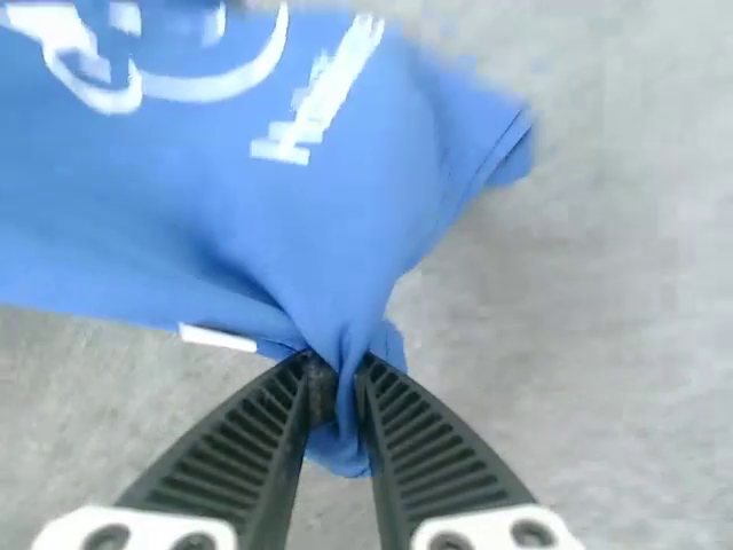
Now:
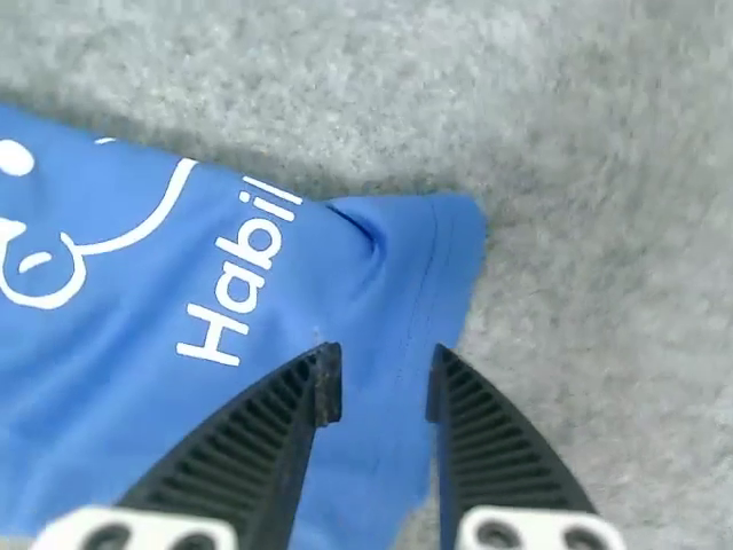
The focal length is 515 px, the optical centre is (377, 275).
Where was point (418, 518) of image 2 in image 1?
[356, 498]
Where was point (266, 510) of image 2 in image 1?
on the gripper
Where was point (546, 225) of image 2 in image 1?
[493, 325]
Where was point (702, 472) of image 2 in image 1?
hidden
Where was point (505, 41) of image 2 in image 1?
[500, 216]
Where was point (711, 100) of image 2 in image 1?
[598, 285]
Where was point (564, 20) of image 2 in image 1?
[533, 215]
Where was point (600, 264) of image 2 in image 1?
[516, 359]
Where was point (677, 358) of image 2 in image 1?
[544, 433]
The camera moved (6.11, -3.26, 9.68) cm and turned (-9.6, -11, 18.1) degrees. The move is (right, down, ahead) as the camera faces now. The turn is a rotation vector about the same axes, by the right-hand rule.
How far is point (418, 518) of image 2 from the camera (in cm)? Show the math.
Same point in image 1: (356, 498)
Lens distortion: small
Without the rotation = (356, 498) rotated by (9.6, 11, -18.1) degrees = (508, 387)
Shift in y = 387 - 518 = -131 px
Pixels from centre = 387 - 275 = 112 px
Depth = (focal length · move down - pixels from centre · move ahead) / shift = (515 · (-3.26) - 112 · 9.68) / (-131) = (-1678.9 - 1084.16) / (-131) = -2763.06 / (-131) = 21.1 cm
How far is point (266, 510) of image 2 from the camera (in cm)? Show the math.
Same point in image 1: it moves with the camera, so can't triangulate
Estimated depth ≈ 8.1 cm
